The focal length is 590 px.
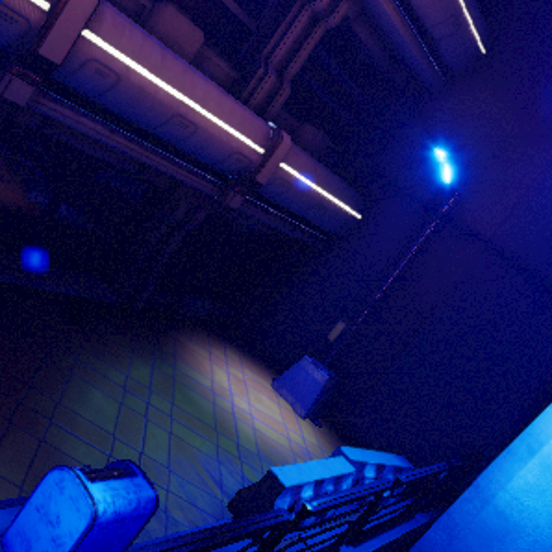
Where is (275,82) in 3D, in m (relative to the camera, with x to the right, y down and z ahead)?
(-0.05, -3.65, 10.88)

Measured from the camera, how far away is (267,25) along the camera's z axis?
409 inches

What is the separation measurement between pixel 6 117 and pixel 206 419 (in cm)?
589

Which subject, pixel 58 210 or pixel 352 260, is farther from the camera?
pixel 352 260

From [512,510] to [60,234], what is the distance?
7.96m

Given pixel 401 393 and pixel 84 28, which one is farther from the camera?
pixel 401 393

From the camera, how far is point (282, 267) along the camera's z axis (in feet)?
50.7

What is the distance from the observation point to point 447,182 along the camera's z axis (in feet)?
41.4

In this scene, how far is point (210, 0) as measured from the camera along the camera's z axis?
9.31 m

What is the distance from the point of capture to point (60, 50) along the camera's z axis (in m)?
6.53

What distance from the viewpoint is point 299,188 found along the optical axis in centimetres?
1208

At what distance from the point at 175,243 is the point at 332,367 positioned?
205 inches

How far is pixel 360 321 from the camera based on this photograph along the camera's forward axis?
538 inches

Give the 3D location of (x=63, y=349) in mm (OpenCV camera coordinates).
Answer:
(-3334, 1121, 9022)

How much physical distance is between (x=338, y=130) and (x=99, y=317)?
7.23m

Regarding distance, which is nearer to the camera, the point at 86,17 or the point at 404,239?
the point at 86,17

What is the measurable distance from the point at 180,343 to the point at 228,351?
183 cm

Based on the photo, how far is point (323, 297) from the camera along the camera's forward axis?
594 inches

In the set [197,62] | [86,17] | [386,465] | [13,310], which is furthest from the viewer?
[386,465]

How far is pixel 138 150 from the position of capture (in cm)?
891

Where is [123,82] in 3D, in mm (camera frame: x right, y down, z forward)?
(-2063, -2615, 7538)

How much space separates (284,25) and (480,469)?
35.6ft

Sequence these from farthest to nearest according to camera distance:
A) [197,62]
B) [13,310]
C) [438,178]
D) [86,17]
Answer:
[438,178] → [197,62] → [13,310] → [86,17]
